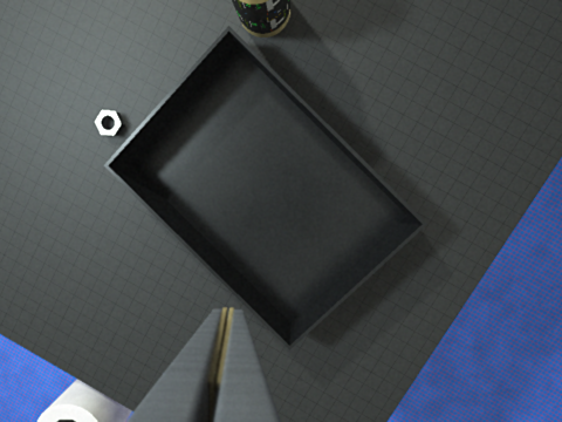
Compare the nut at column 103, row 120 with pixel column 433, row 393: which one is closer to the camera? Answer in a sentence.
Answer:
Of the nut at column 103, row 120 and pixel column 433, row 393, the one in front from the camera's view is the nut at column 103, row 120.
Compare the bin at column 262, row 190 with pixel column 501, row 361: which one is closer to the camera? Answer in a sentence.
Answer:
Of the bin at column 262, row 190 and pixel column 501, row 361, the one in front from the camera's view is the bin at column 262, row 190.
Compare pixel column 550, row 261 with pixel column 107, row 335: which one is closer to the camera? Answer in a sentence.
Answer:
Of pixel column 550, row 261 and pixel column 107, row 335, the one in front from the camera's view is pixel column 107, row 335.
